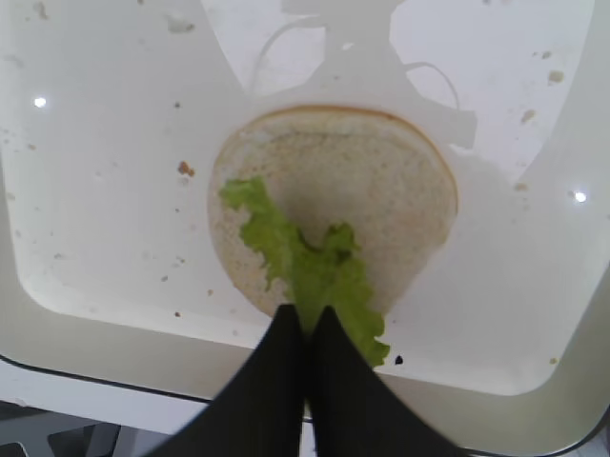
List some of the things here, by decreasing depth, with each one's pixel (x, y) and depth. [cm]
white tray: [115, 116], 16.8 cm
round bread slice: [376, 173], 15.6 cm

